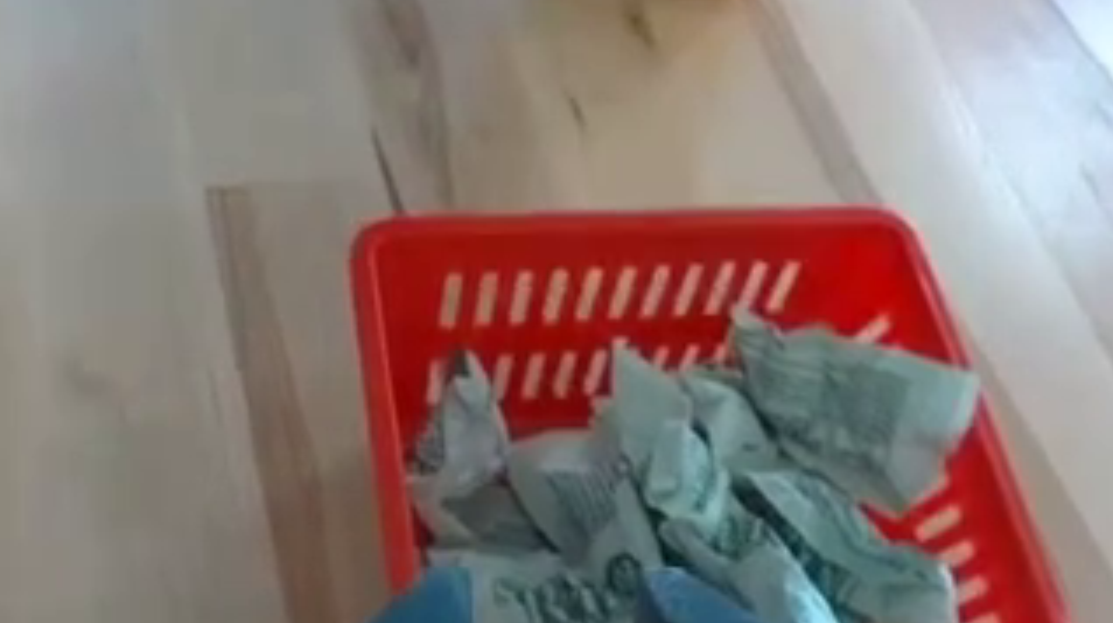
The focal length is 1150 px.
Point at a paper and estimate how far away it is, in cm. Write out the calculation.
Pixel: (862, 404)
Edge pixels: (746, 389), (954, 449)
Apparent size = √((954 - 746)² + (449 - 389)²) = 216 px
Real size ≈ 4.0 cm
Depth = focal length · real size / apparent size = 1150 · 4.0 / 216 = 21.3 cm
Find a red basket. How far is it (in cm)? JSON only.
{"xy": [526, 288], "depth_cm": 22.2}
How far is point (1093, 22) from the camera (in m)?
0.357
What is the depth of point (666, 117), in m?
0.307
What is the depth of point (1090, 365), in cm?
29.2
